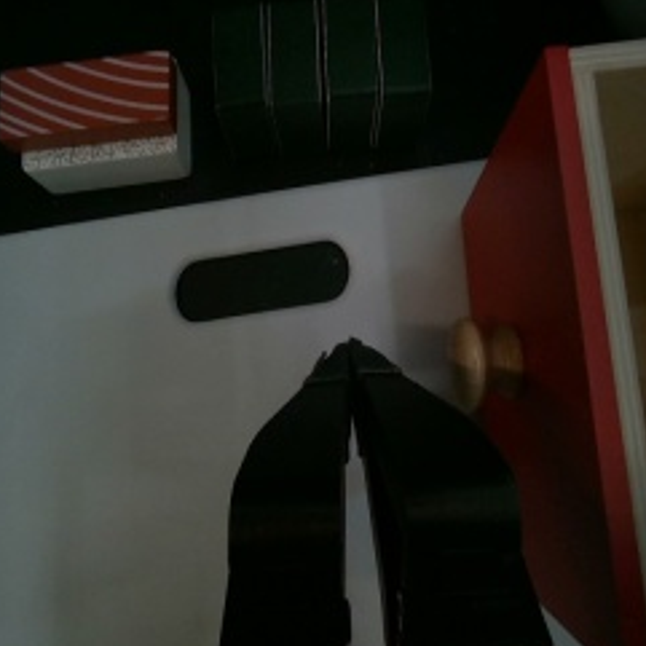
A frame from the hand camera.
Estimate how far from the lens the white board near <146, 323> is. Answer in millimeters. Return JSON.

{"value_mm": 183}

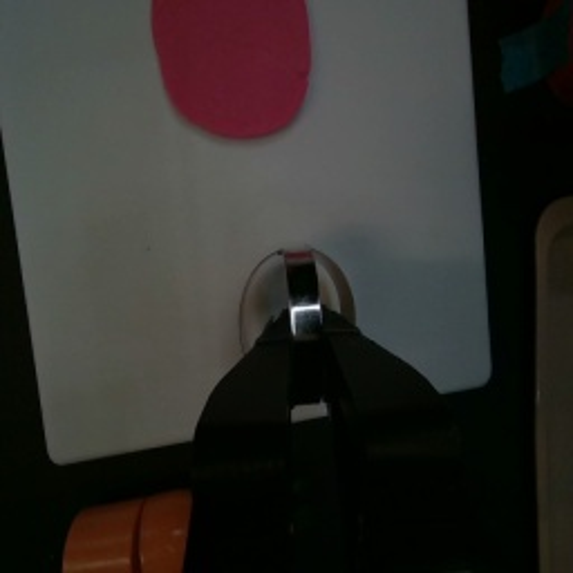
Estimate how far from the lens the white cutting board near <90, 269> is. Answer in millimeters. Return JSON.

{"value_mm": 184}

